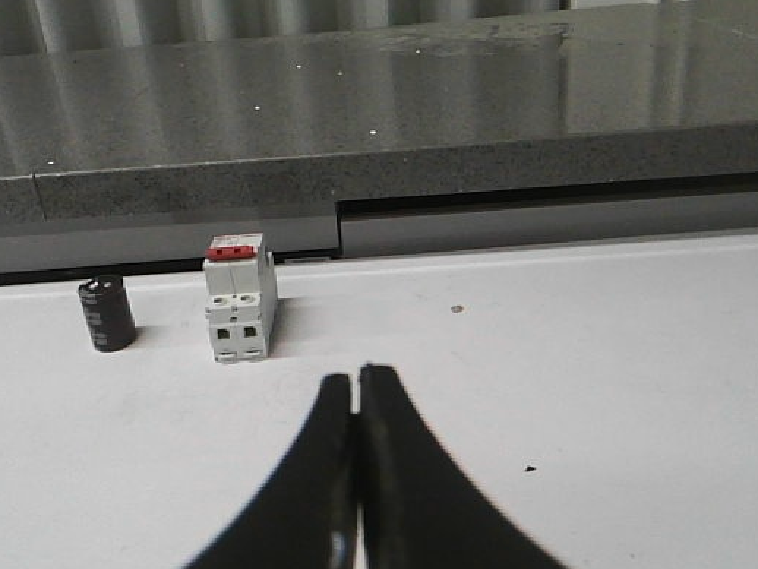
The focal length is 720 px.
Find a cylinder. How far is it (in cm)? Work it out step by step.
Location: (104, 303)
Edge pixels: (98, 277), (117, 348)
Size in the image = √((117 - 98)² + (348 - 277)²) = 73 px
Actual size ≈ 5.0 cm
Depth = focal length × actual size / size in the image = 720 × 5.0 / 73 = 49.3 cm
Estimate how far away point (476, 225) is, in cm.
58.4
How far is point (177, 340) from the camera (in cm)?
50.6
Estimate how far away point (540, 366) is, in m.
0.44
